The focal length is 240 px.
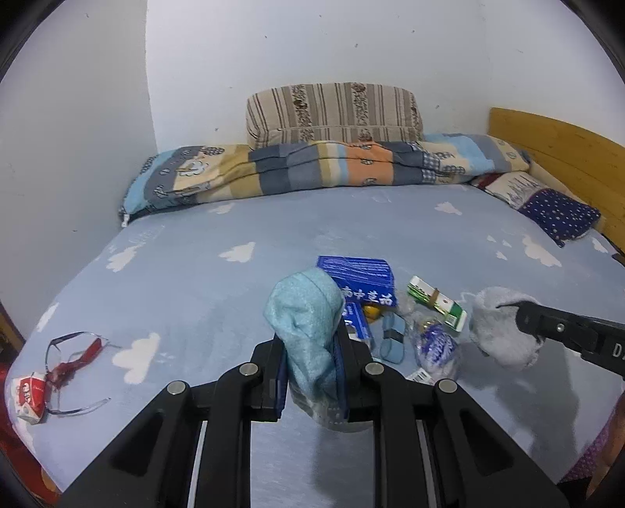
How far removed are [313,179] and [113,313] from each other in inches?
27.23

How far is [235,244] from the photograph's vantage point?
51.5cm

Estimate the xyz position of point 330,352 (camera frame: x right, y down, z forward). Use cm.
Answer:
(0.8, 3.7, 9.2)

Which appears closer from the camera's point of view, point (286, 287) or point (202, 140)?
point (286, 287)

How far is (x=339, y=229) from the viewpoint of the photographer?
1.754 feet

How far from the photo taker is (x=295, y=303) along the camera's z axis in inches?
3.71

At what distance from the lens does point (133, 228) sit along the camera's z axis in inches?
27.27

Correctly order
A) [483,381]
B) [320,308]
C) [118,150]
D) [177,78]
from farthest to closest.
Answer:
1. [177,78]
2. [118,150]
3. [483,381]
4. [320,308]

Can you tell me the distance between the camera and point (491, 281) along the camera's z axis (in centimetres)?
33.8

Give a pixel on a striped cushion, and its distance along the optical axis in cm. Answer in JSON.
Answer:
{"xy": [332, 111], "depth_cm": 86.5}

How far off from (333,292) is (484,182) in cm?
101.2

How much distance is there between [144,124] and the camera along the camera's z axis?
0.824 m

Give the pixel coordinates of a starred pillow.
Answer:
(555, 211)

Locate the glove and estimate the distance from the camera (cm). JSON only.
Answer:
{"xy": [496, 332], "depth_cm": 11.6}

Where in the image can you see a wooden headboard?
(566, 145)

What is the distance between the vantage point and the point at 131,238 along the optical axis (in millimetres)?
622

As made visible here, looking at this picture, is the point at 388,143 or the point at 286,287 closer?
the point at 286,287

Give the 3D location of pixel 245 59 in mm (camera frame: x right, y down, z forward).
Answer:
(-305, -933, 792)

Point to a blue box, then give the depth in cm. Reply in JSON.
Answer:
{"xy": [359, 278], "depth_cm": 28.2}

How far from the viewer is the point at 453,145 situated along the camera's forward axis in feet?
2.465

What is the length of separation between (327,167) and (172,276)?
58.3 centimetres

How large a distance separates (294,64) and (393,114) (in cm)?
51.2

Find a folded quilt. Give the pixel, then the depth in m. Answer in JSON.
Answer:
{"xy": [313, 168], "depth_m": 0.759}
